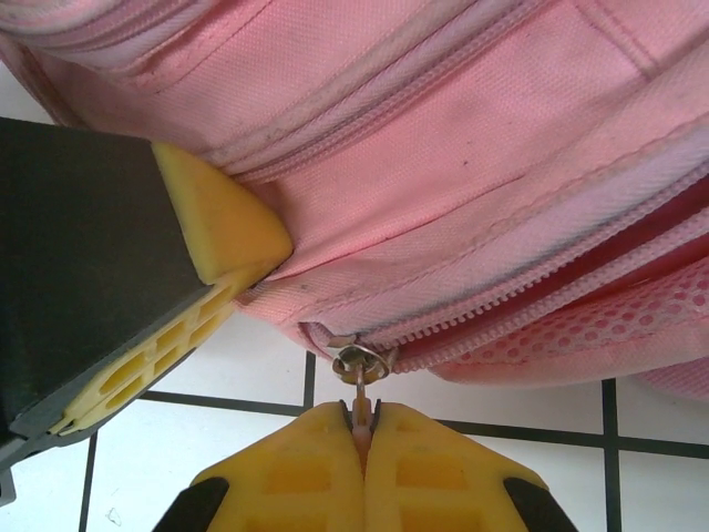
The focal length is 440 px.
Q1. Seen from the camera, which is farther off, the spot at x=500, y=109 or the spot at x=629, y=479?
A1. The spot at x=629, y=479

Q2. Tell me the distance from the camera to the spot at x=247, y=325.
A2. 17.4 cm

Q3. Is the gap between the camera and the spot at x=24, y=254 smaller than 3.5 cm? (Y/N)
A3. N

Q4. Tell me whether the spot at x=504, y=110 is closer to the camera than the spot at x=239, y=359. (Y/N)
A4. Y

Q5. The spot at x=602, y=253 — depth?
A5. 9.3 cm

